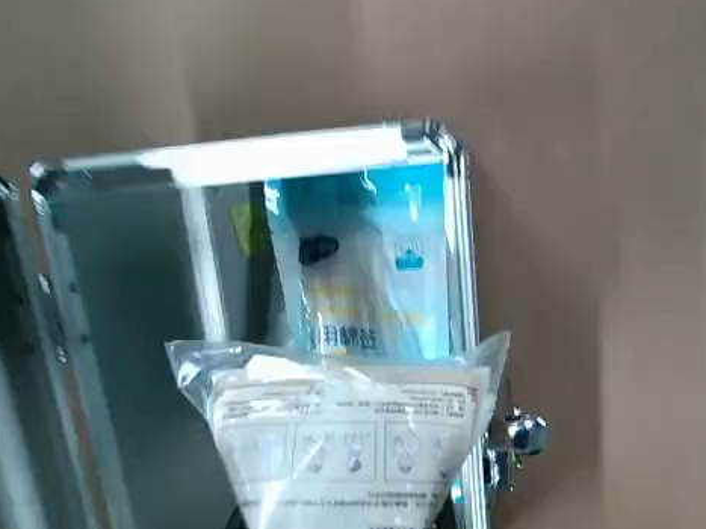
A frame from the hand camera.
Prompt: Checking: how far is the spot at (112,233) from my camera right now in m?
Response: Roughly 0.266 m from the viewpoint.

Prompt: Range to the spot at (283,263) in m?
Response: The spot at (283,263) sits about 0.318 m away.

Prompt: Which of these two is further from the camera: the spot at (73,507), the spot at (377,315)?
Response: It would be the spot at (377,315).

Prompt: Could you estimate how far the spot at (558,198) is from the camera in m?
Response: 0.300 m from the camera.

